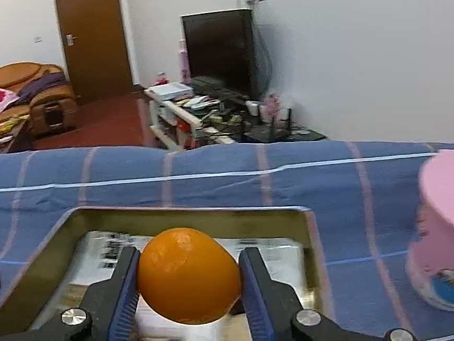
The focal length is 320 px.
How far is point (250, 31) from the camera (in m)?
1.360
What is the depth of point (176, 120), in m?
2.035
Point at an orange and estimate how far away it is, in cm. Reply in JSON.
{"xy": [188, 278], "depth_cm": 10.2}
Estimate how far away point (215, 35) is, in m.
1.625
